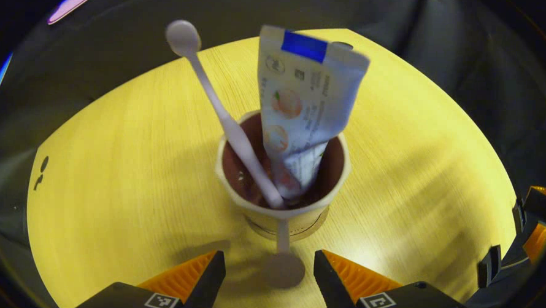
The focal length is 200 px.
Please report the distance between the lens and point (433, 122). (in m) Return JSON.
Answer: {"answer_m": 0.254}
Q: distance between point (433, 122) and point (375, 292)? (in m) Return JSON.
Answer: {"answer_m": 0.328}
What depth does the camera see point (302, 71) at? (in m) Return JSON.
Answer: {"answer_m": 0.069}
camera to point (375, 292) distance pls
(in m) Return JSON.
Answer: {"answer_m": 0.065}
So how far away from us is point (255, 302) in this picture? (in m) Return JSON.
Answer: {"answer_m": 0.140}
